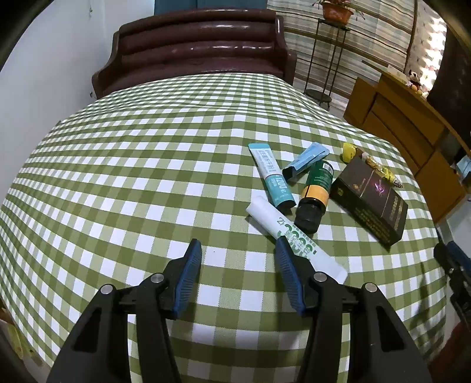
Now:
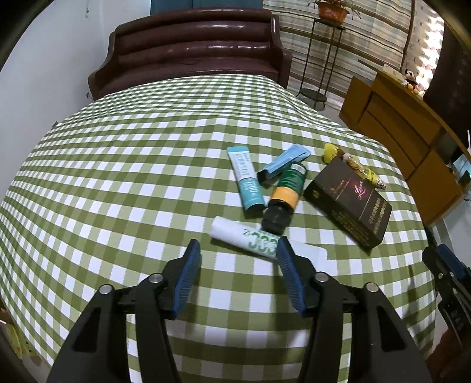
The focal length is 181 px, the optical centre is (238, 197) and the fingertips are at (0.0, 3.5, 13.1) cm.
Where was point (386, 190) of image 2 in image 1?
[401, 189]
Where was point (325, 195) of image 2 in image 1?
[349, 192]
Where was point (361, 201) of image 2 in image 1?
[382, 198]
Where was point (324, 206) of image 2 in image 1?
[348, 203]
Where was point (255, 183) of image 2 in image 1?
[283, 179]
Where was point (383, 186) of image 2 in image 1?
[399, 184]
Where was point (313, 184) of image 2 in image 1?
[339, 182]
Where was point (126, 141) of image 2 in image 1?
[139, 136]
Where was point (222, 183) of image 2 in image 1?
[247, 180]
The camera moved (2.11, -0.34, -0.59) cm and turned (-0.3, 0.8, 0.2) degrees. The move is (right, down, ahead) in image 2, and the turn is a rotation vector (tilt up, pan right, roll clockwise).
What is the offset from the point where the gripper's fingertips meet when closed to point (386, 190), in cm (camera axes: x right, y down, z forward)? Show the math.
Match in image 1: (401, 189)
Lens distortion: too large to triangulate
Estimated depth ≈ 18.0 cm
Right of the camera ≈ 19.6 cm
Down from the camera ≈ -1.0 cm
Offset = (right, down, depth) - fingertips = (19.6, -1.0, 18.0) - (0.0, 3.5, 13.1) = (19.6, -4.5, 4.9) cm
Between the fingers? no
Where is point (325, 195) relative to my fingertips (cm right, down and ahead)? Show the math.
Match in image 1: (349, 192)
Lens distortion: too large to triangulate
Estimated depth ≈ 14.9 cm
Right of the camera ≈ 7.8 cm
Down from the camera ≈ -0.2 cm
Offset = (right, down, depth) - fingertips = (7.8, -0.2, 14.9) - (0.0, 3.5, 13.1) = (7.8, -3.7, 1.8) cm
Between the fingers? no
